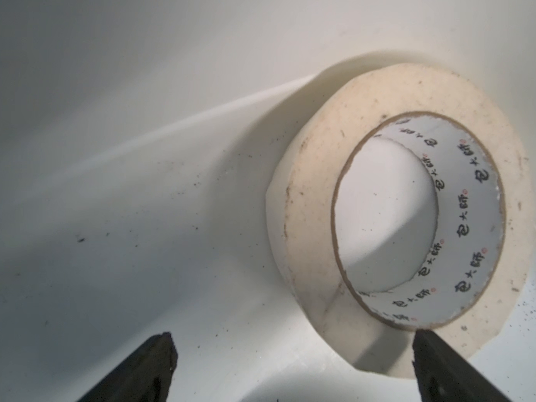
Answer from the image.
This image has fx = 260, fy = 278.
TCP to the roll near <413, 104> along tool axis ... 4.6 centimetres
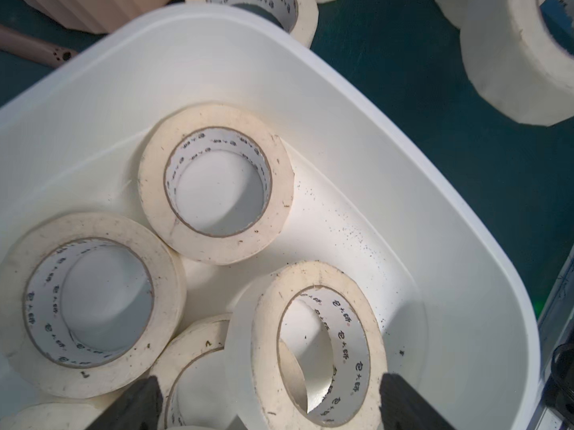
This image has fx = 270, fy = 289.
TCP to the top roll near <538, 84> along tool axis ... 11.6 centimetres
